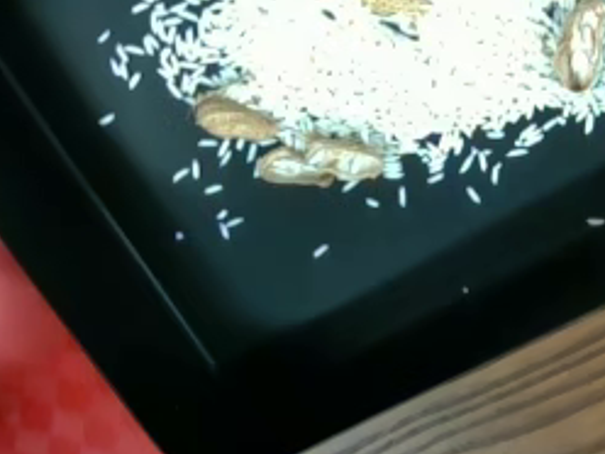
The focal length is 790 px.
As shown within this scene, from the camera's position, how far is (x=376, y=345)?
0.912ft

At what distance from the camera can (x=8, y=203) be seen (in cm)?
26.3

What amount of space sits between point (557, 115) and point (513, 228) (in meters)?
0.04

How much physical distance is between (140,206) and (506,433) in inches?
5.98

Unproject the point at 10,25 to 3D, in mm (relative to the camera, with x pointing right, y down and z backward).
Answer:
(-89, -63, -276)

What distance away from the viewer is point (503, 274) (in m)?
0.26

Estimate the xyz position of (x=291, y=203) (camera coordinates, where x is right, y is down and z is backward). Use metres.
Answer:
(-0.002, -0.008, -0.271)

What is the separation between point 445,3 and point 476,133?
41mm

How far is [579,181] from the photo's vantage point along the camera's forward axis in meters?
0.25

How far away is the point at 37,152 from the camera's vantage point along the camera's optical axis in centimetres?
27.8

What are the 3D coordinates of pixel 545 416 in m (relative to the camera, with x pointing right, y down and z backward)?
(0.088, 0.069, -0.275)

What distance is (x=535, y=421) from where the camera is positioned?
27.7cm

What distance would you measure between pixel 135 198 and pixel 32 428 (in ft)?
0.34

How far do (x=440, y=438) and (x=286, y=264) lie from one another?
0.09 meters

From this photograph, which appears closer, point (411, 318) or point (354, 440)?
point (411, 318)

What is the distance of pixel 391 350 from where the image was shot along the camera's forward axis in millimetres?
274

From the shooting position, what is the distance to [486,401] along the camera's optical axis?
27.9 centimetres

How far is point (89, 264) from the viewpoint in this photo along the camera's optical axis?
27.6cm

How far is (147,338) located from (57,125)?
0.249 ft

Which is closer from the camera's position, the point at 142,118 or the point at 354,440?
the point at 142,118
